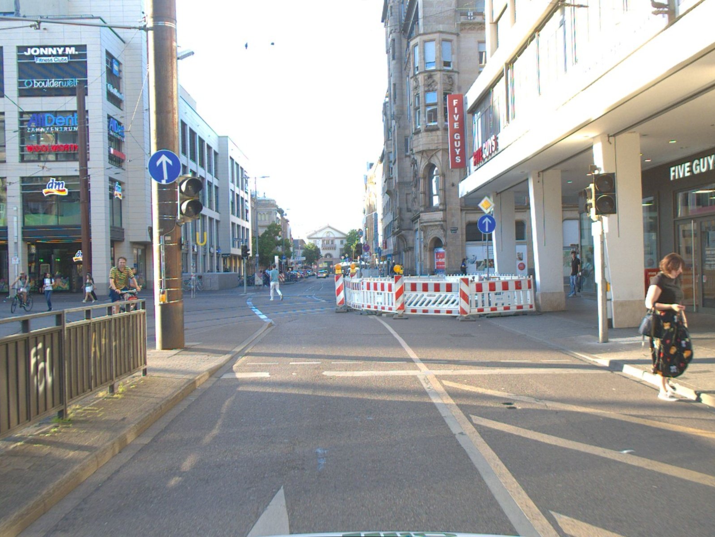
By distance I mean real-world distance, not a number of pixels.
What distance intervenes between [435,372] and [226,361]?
3.53 meters

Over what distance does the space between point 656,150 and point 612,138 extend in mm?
3464

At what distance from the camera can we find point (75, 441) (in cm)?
590

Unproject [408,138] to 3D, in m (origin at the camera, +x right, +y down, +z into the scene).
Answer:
(4.47, -10.76, 62.99)

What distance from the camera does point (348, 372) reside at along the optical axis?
10472 mm

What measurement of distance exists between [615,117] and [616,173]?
2122mm

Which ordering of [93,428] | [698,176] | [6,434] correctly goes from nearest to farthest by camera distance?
[6,434] < [93,428] < [698,176]

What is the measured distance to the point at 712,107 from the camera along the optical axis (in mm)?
13557

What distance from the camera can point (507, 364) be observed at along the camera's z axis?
11370 millimetres

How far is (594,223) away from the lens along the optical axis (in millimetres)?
13671

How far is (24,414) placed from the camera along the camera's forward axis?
5.82 m

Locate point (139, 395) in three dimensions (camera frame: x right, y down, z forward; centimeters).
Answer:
(-242, 135, 803)

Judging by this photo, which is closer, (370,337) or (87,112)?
(370,337)

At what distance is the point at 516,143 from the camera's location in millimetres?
20195

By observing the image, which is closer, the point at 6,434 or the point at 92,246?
the point at 6,434

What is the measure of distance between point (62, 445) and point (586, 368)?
7506 millimetres

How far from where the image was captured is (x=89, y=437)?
6047 mm

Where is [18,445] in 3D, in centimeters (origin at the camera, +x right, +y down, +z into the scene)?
(-272, 135, 580)

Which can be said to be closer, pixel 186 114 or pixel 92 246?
pixel 92 246

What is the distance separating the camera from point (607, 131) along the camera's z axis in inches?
620

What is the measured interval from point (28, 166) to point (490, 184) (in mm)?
37741

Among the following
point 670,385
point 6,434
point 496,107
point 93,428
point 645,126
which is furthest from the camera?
point 496,107

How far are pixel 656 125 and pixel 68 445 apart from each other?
1350 centimetres
